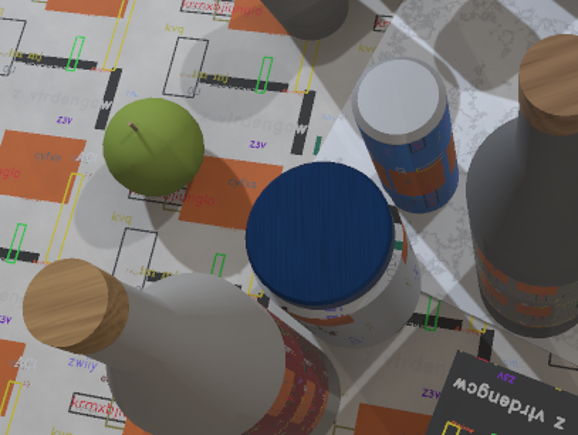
Prompt: Is it the case that the jar at pixel (334,255) is closer to the camera than the bottle at pixel (548,194)?
Response: no

Prompt: From the camera's viewpoint, is the spot at (205,314) closer in than the spot at (379,118)?
Response: yes

Prompt: Where along the depth axis is the spot at (502,212), counting from the camera in centimeters? Leave out the unit.
Response: 36.8

Prompt: What's the distance from my viewpoint to the spot at (313,407) in centimeters? Leave out the unit.
Response: 50.2

Prompt: I want to know how far the jar at pixel (334,255) is from the bottle at pixel (548,194). (Unit: centimeters) Leave out the unit.
Response: 14.7

